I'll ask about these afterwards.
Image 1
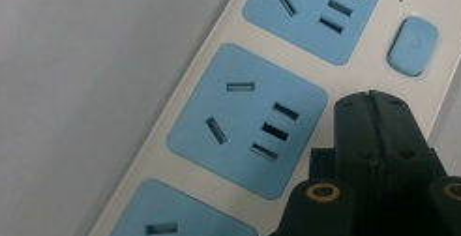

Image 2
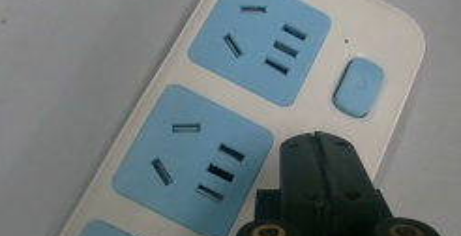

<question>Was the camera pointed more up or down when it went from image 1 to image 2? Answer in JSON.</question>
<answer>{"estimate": "up"}</answer>
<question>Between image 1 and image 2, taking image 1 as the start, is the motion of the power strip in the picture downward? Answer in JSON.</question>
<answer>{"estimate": "yes"}</answer>
